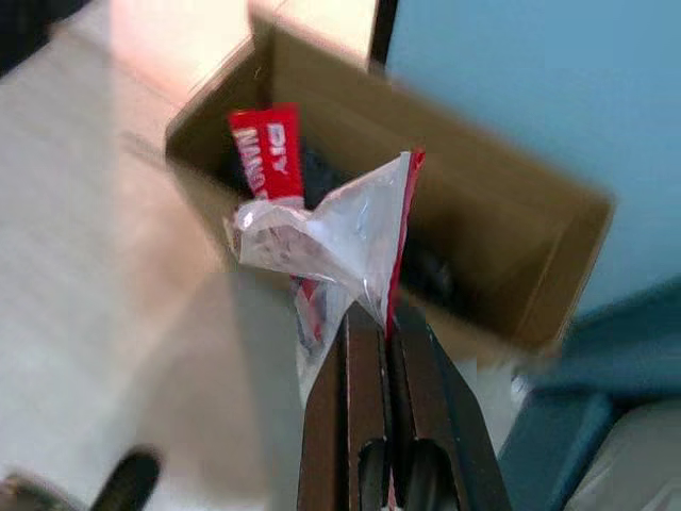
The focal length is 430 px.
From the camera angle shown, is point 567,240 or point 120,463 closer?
point 567,240

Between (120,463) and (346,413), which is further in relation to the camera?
(120,463)

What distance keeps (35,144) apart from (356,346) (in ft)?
3.60

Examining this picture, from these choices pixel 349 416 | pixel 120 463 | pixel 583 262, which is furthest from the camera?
pixel 120 463

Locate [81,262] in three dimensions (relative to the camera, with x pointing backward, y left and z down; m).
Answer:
(-0.809, 0.489, 0.021)

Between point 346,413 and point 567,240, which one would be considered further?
point 567,240

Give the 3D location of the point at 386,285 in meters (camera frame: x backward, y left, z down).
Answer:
(-0.089, -0.010, 0.007)

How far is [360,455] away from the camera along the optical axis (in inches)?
2.56

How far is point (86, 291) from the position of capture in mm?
782

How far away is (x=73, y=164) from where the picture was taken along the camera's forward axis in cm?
90.3

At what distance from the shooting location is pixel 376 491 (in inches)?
2.59

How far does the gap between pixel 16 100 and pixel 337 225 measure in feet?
3.73

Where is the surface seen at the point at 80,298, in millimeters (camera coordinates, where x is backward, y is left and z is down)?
(-776, 471, 86)

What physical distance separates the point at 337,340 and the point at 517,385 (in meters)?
0.72

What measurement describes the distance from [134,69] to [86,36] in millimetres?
148

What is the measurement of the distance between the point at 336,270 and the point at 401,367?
1.70 inches

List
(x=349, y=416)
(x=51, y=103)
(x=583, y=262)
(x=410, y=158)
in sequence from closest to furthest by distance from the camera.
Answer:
1. (x=349, y=416)
2. (x=410, y=158)
3. (x=583, y=262)
4. (x=51, y=103)

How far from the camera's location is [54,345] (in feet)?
2.40

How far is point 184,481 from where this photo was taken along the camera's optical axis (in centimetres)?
64.3

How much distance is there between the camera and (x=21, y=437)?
2.194ft

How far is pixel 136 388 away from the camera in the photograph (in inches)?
27.71

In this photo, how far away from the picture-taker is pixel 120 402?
69.4cm

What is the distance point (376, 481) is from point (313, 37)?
1.631 ft
